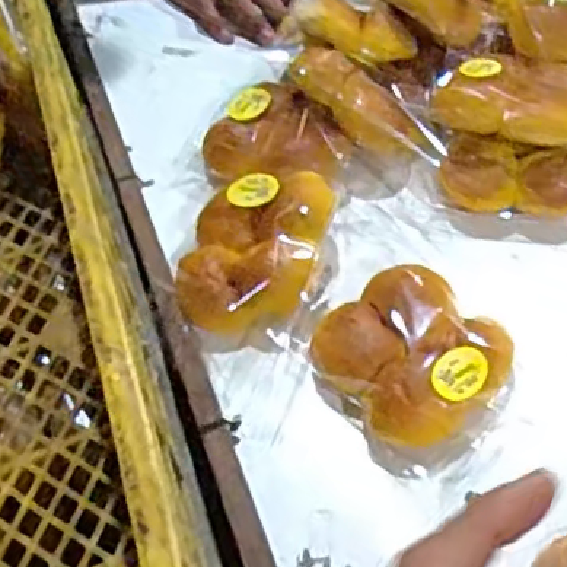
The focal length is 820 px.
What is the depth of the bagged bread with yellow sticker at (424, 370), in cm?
54.6
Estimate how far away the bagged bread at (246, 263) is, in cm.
59.2
